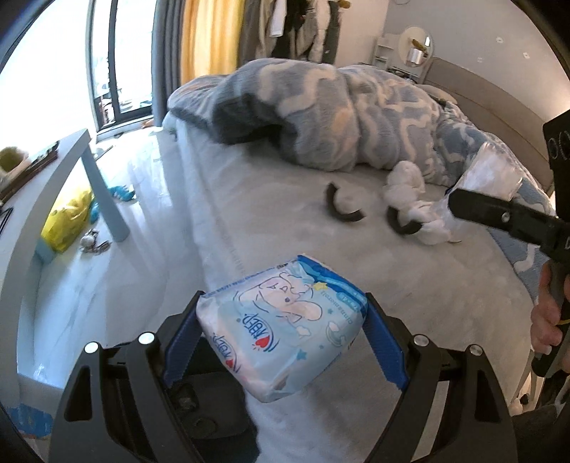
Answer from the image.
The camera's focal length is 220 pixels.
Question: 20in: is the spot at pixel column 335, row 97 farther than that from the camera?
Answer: No

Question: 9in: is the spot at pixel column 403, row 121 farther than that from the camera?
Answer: Yes

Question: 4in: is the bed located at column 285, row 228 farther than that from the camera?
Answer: Yes

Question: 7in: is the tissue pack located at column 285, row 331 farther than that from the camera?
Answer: No

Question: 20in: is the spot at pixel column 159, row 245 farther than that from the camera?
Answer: Yes

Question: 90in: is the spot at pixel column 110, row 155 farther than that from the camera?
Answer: No

